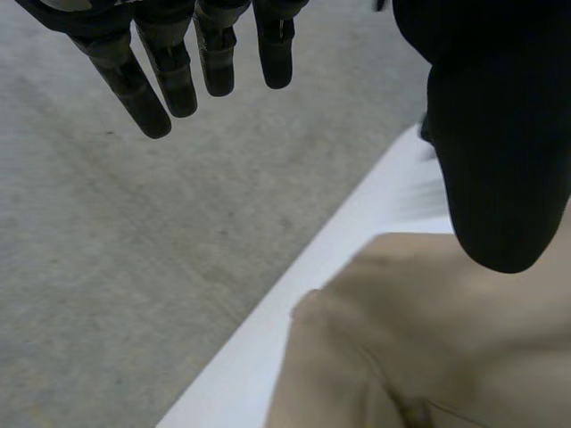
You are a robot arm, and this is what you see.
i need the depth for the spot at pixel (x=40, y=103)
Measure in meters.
0.582 m

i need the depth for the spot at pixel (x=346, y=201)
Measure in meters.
0.816 m

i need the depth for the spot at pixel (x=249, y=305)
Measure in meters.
0.695 m

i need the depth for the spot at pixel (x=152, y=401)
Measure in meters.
0.601 m

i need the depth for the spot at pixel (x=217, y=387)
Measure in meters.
0.552 m

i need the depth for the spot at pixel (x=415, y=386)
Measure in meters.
0.263 m

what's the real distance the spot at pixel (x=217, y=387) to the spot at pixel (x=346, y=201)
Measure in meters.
0.476 m

